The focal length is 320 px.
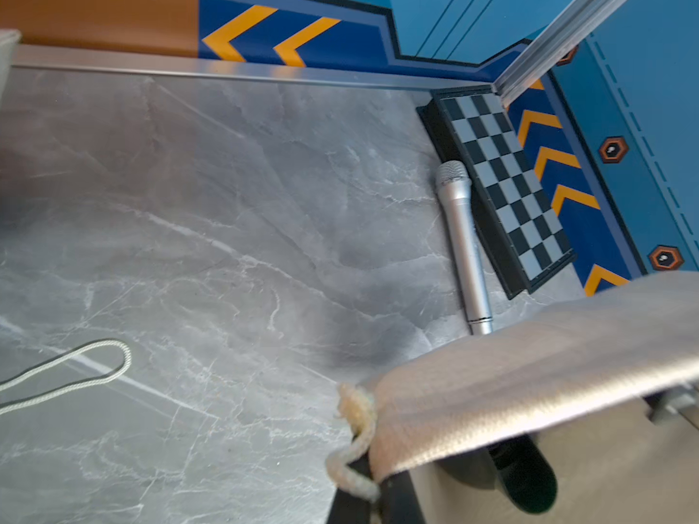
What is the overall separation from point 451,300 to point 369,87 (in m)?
0.32

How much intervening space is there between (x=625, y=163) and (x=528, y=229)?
0.797 feet

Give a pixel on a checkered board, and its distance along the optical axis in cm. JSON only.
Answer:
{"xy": [500, 182], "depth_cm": 48.4}

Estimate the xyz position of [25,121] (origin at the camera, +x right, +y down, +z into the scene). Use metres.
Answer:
(-0.269, -0.111, 0.296)

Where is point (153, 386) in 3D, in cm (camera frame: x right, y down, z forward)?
(-15.6, 9.4, 27.4)

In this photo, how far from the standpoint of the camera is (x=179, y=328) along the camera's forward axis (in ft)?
0.96

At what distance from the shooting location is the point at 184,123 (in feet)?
1.15

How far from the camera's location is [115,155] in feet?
1.03

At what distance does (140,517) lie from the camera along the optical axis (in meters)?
0.25

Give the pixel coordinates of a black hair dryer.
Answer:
(524,475)

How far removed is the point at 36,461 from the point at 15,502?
0.87 inches

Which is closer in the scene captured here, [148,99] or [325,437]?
[325,437]

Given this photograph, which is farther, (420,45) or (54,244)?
(420,45)

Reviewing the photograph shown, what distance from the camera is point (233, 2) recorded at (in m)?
0.36

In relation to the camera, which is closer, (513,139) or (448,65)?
(513,139)

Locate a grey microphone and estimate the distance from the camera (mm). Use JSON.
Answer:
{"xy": [466, 247], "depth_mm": 425}

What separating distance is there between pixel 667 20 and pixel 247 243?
67.5 cm

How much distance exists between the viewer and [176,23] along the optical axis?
0.36m

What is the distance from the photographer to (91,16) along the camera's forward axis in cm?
33.1

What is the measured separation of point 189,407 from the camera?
10.99 inches
